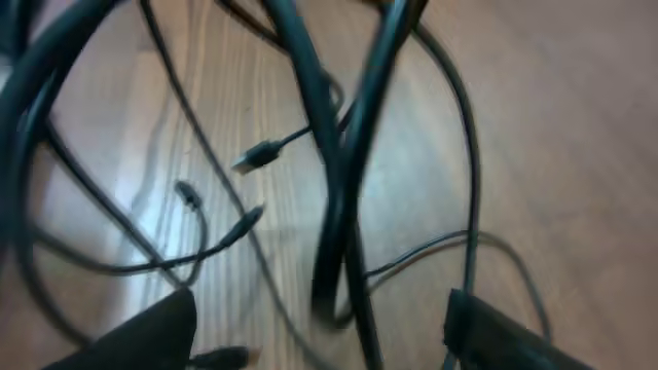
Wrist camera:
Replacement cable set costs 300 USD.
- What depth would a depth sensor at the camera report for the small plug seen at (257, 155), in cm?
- Depth: 28.5 cm.
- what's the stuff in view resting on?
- Black cables and their plugs are lying on a brown wood-grain surface.
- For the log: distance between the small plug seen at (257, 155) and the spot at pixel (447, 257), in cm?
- It comes to 17.0 cm.
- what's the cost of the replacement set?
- The replacement set costs 300 USD.
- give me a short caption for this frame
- Tangled black cables with small connectors on a wooden surface, seen from a gripper camera.
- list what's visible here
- Several black cables, a few small dark plugs including a USB-type one, a wood-grain surface, and two dark gripper tips at the bottom edge.
